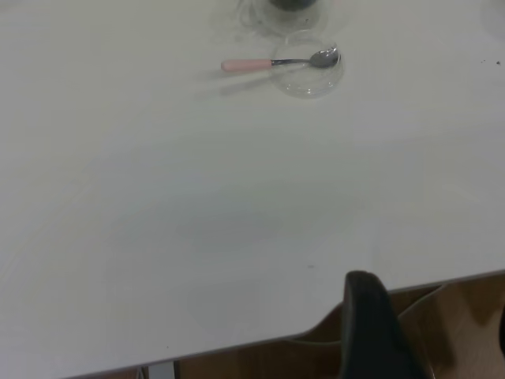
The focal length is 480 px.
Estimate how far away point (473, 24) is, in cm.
59.9
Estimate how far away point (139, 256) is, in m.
0.48
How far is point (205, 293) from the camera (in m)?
0.47
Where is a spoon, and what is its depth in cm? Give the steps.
Position in the image: (327, 58)
Edges: (223, 71), (340, 56)
Span in pixels = sqrt((340 - 223)**2 + (71 - 56)**2) = 118 px
True span ~ 14.1 cm
Distance from the camera = focal length * true span / span in pixels = 480 * 14.1 / 118 = 57.4 cm
